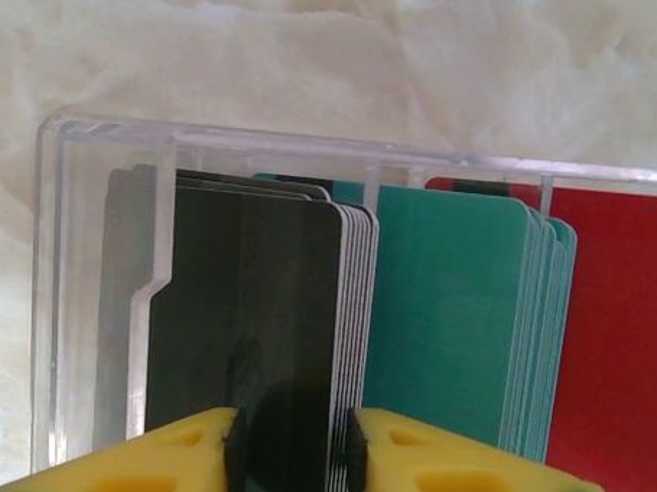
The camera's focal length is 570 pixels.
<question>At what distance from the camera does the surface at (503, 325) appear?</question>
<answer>9.1 cm</answer>
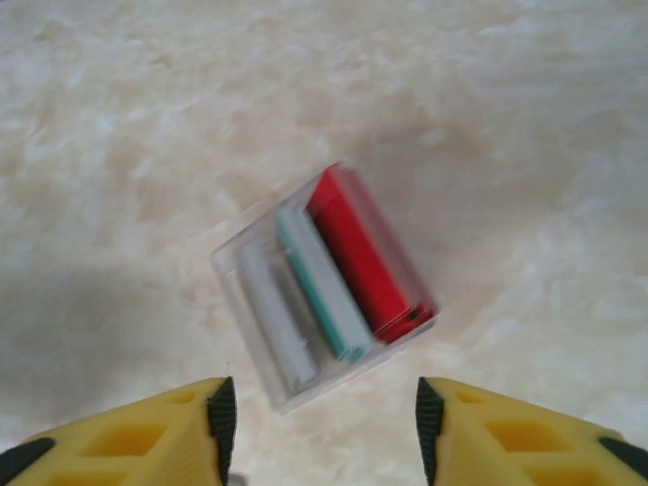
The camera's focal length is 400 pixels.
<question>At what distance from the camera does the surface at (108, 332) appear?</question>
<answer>30.8 cm</answer>
